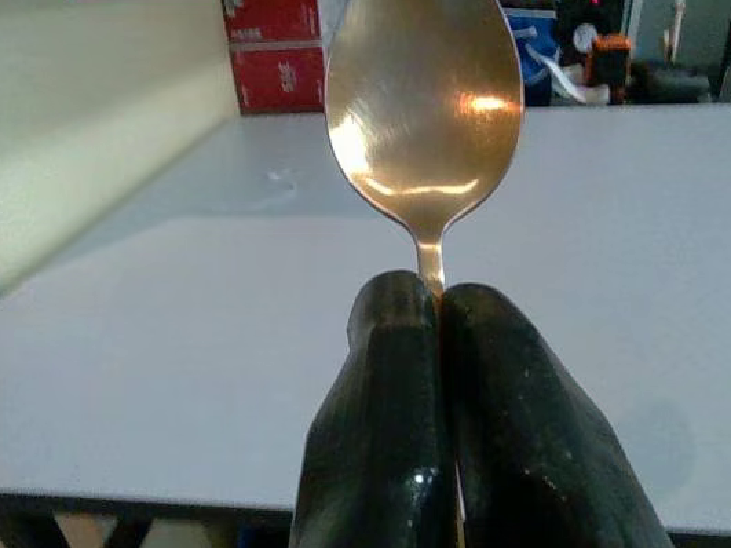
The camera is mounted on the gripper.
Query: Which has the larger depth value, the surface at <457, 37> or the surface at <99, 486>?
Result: the surface at <99, 486>
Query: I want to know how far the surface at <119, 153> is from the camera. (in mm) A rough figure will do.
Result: about 580 millimeters
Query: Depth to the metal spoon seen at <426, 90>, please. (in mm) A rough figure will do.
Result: about 117 millimeters
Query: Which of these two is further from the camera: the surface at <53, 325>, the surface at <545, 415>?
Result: the surface at <53, 325>
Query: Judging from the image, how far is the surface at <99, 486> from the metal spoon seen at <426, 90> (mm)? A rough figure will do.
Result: about 230 millimeters
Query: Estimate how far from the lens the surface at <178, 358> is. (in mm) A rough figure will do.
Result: about 328 millimeters
